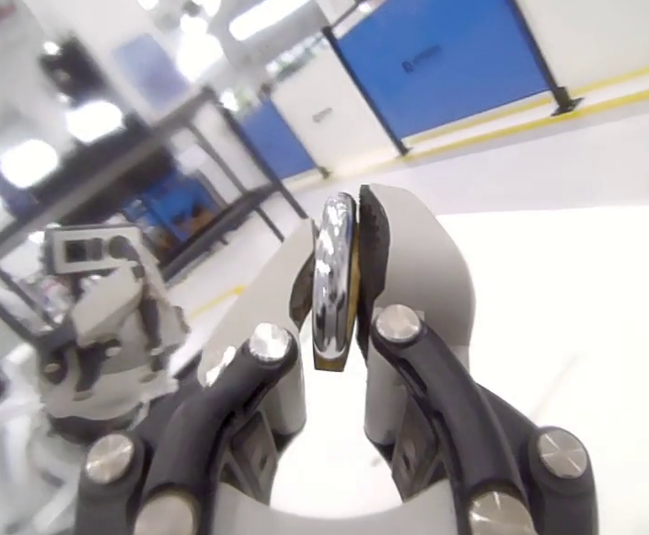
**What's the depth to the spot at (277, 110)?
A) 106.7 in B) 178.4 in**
B) 178.4 in

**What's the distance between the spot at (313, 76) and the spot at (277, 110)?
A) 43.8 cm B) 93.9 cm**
B) 93.9 cm

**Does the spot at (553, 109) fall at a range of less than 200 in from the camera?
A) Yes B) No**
A) Yes

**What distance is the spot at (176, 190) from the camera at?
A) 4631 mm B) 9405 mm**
A) 4631 mm

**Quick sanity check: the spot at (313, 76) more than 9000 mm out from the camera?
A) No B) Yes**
A) No

